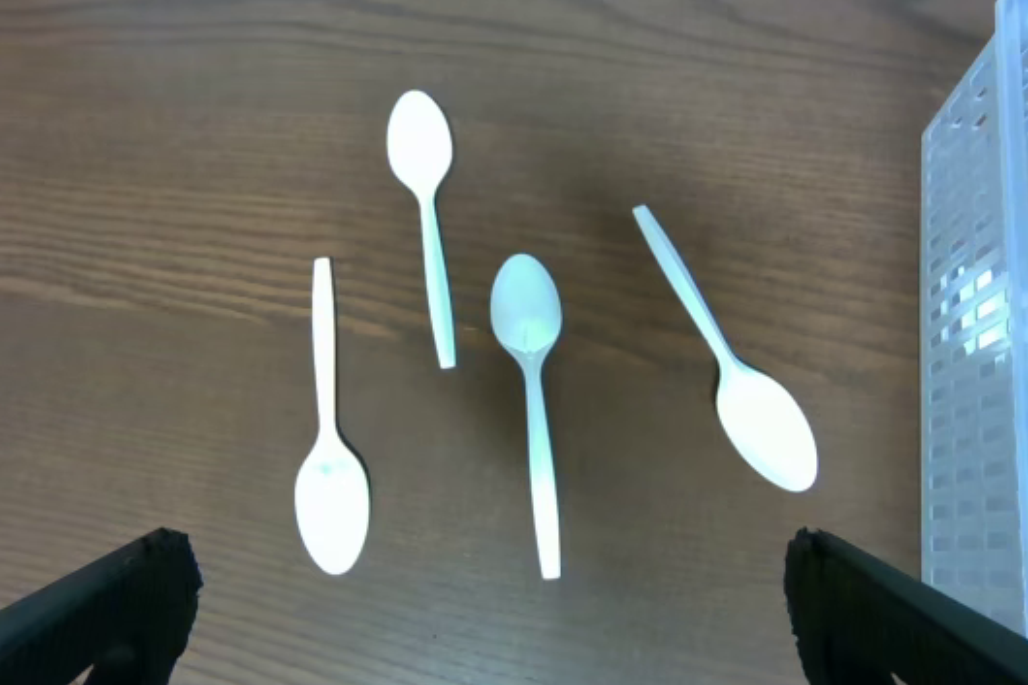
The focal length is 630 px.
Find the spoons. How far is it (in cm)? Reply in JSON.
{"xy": [328, 449], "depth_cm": 32.4}
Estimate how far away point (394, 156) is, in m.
0.372
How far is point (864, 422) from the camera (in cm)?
30.4
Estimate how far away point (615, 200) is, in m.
0.356
